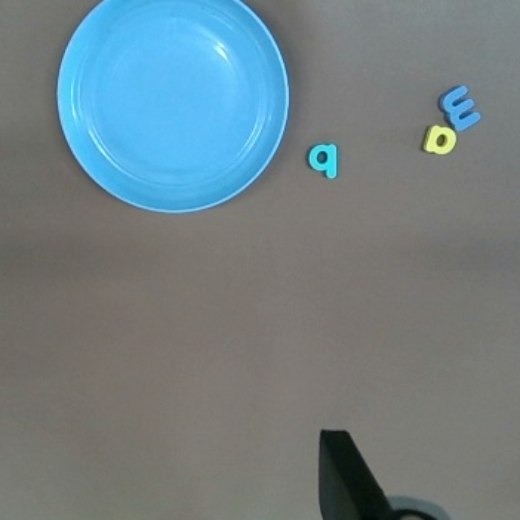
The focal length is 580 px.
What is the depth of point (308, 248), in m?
0.554
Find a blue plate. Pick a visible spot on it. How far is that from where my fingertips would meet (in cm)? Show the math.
Where the fingertips would meet: at (152, 442), depth ≈ 16.4 cm
Blue plate: at (175, 85), depth ≈ 50.6 cm
Forward = object depth - fingertip depth = 50.6 - 16.4 = 34.2 cm
Right of the fingertips ≈ -0.1 cm
Down from the fingertips ≈ -18.6 cm
Straight-line distance = sqrt(forward^2 + right^2 + down^2) = sqrt(34.2^2 + (-0.1)^2 + (-18.6)^2) = 38.9 cm
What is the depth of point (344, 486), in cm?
12.2
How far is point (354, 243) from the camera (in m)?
0.553
